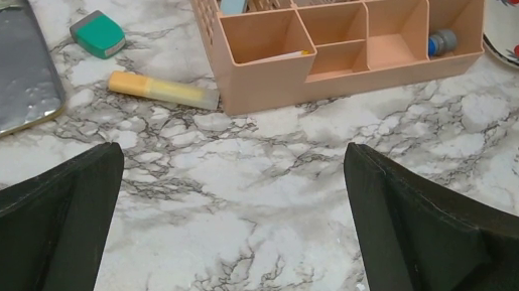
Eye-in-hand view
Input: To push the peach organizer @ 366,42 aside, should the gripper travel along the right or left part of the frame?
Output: Right.
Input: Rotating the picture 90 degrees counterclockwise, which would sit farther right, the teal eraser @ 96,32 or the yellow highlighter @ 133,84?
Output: The yellow highlighter.
